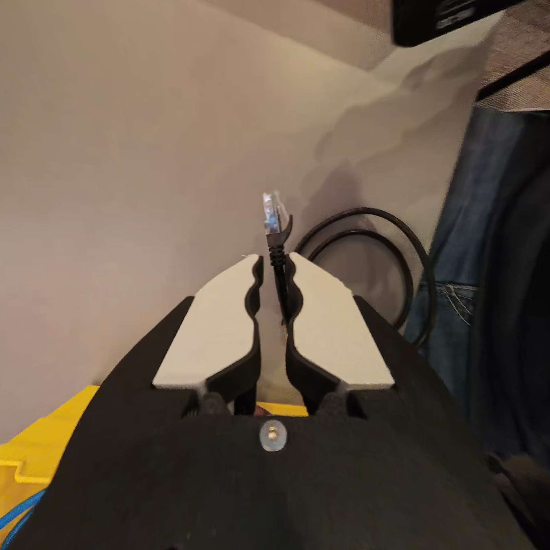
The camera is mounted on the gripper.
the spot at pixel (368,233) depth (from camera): 23 centimetres.
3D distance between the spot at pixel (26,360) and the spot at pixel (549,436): 53 centimetres.
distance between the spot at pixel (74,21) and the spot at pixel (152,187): 14 centimetres.
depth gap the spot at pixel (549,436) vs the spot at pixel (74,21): 5 centimetres.
